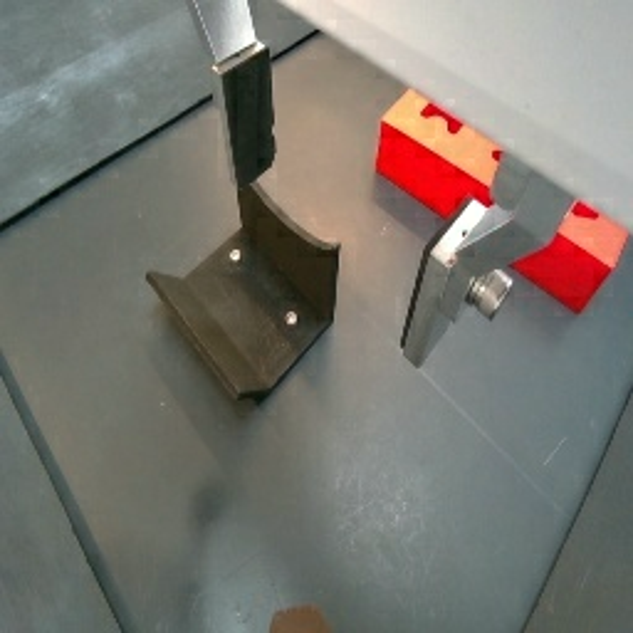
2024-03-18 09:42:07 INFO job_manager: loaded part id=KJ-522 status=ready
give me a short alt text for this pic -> gripper above a grey work surface
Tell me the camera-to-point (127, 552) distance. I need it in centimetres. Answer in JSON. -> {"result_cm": 26.1}
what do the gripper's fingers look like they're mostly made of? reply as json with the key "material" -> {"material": "metal"}
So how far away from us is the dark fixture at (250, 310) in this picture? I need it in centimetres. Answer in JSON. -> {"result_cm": 34.0}
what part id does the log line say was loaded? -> the log line says part id KJ-522 was loaded.
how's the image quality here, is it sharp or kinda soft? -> it's a bit soft and low-res, but the main objects are still clear enough to make out.
